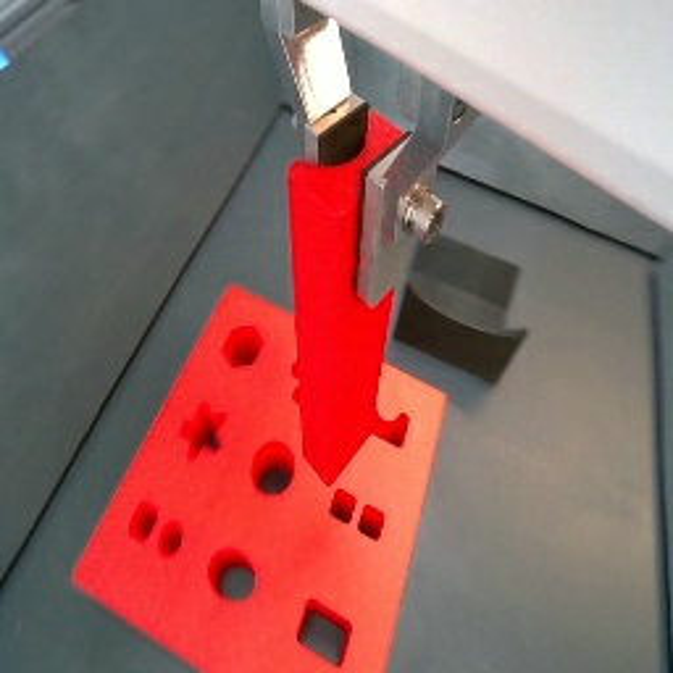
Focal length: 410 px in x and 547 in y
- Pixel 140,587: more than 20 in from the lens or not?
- no
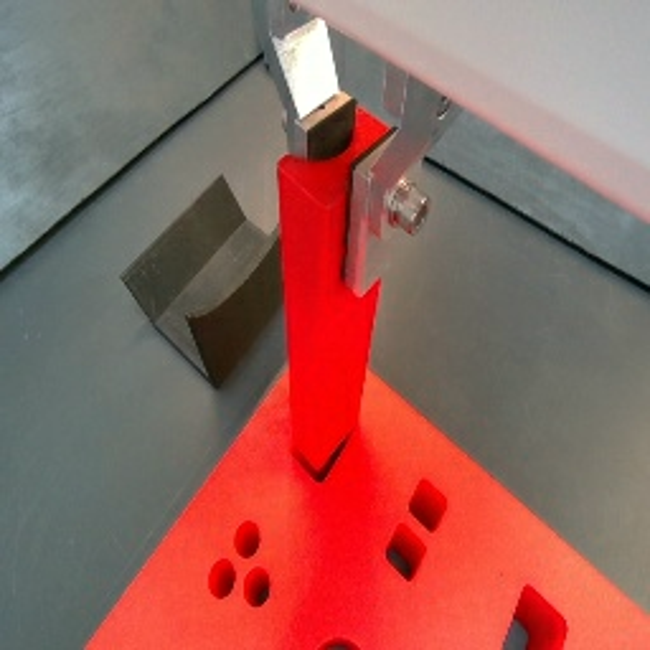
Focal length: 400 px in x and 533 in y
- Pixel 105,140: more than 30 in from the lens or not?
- no
